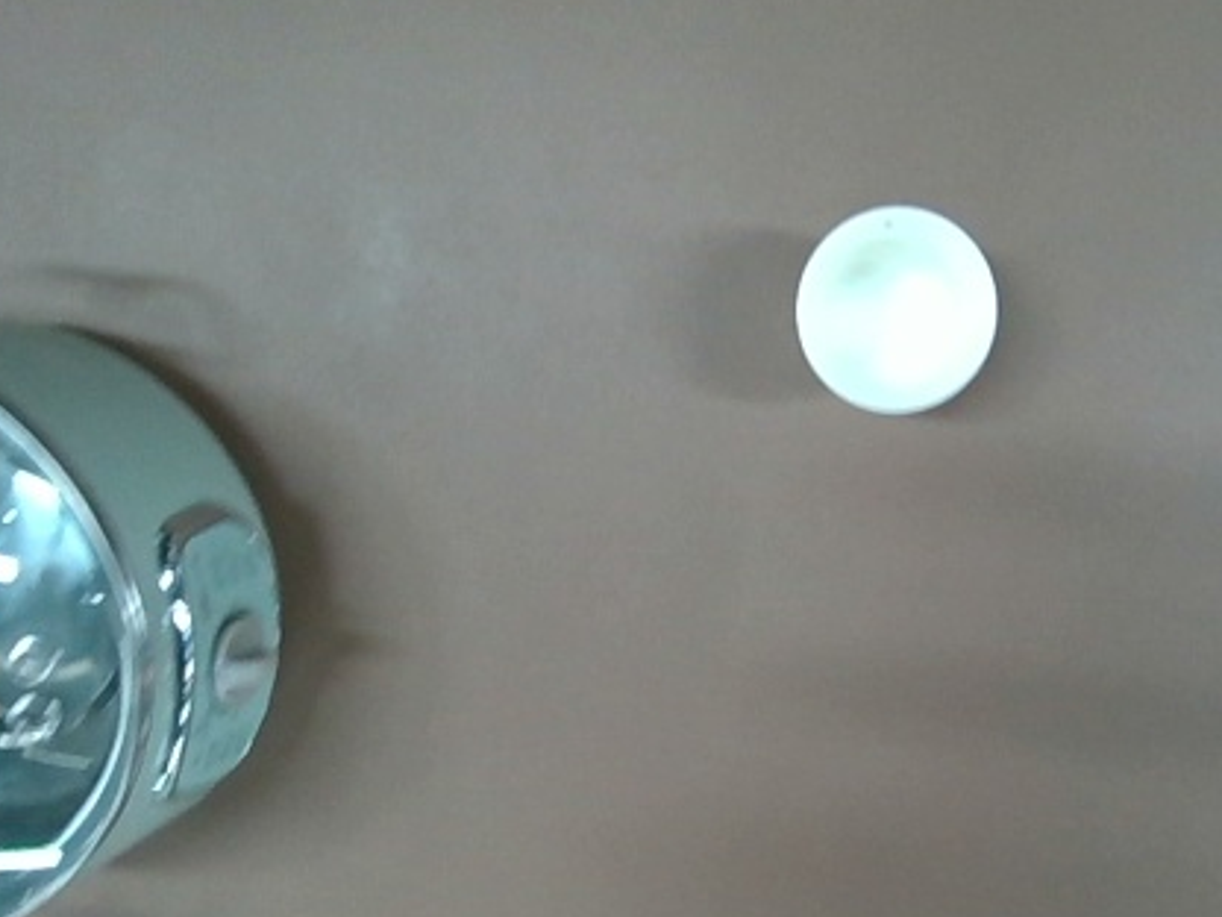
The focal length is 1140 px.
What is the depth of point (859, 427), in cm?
53.2
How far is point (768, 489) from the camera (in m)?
0.54
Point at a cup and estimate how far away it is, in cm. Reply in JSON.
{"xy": [897, 310], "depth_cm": 46.2}
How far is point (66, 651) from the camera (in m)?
0.49
